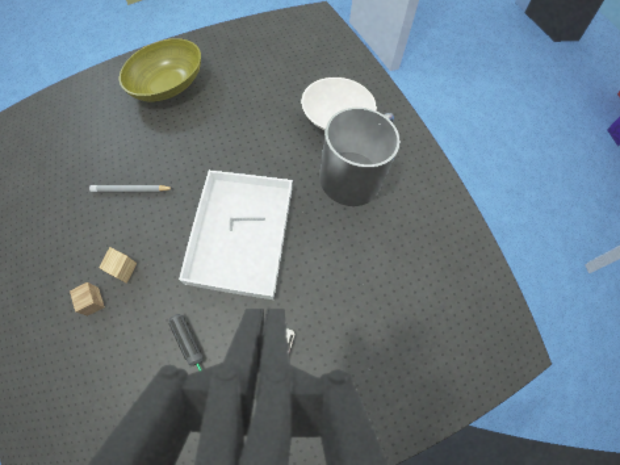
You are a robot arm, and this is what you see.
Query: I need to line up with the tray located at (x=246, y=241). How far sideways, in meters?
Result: 0.048 meters to the left, roughly.
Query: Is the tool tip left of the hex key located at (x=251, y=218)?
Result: no
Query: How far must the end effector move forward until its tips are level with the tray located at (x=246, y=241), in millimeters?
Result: 310 millimeters ahead.
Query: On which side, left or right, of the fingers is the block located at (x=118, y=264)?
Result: Hmm, left.
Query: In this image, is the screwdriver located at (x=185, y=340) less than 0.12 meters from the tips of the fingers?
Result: no
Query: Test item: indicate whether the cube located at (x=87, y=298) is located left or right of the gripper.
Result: My answer: left.
